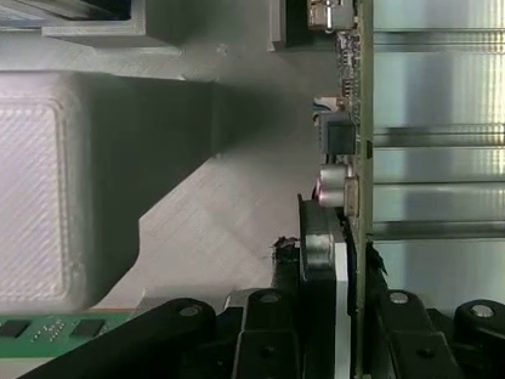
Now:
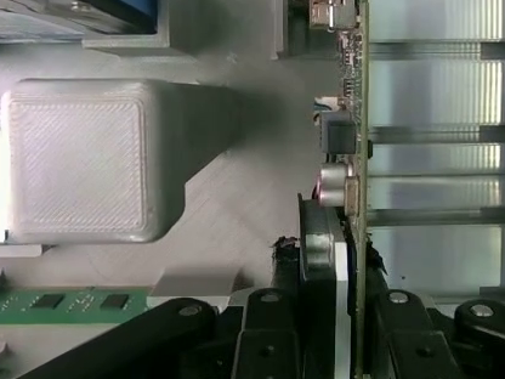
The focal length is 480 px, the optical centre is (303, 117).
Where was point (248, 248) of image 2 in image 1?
[242, 264]
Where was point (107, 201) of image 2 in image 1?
[9, 255]
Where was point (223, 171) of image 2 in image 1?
[214, 177]
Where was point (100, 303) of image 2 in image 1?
[70, 330]
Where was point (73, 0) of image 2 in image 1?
out of view
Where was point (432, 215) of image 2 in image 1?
[451, 228]
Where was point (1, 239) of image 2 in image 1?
out of view
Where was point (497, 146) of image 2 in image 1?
out of view
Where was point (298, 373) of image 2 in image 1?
on the gripper
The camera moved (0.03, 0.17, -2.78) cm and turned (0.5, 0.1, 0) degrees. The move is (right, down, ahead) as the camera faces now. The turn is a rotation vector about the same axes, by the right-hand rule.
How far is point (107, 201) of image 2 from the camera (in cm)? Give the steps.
Same point in image 1: (9, 255)
Lens distortion: small
With the camera's turn undone = (9, 255) rotated by (-0.5, -0.1, 0) degrees = (7, 260)
Disparity in x = 7 − 107 = -100 px
Pixels from centre = 7 − 303 = -296 px
Depth = (focal length × move right − pixels from centre × move ahead) ÷ disparity = (480 × 0.03 − (-296) × (-2.78)) ÷ (-100) = (14.4 − 822.88) ÷ (-100) = -808.48 ÷ (-100) = 8.1 cm
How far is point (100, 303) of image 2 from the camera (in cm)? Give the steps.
Same point in image 1: (70, 330)
Lens distortion: small
With the camera's turn undone = (70, 330) rotated by (-0.5, -0.1, 0) degrees = (68, 335)
Disparity in x = 68 − 100 = -32 px
Pixels from centre = 68 − 303 = -235 px
Depth = (focal length × move right − pixels from centre × move ahead) ÷ disparity = (480 × 0.03 − (-235) × (-2.78)) ÷ (-32) = (14.4 − 653.3) ÷ (-32) = -638.9 ÷ (-32) = 20.0 cm
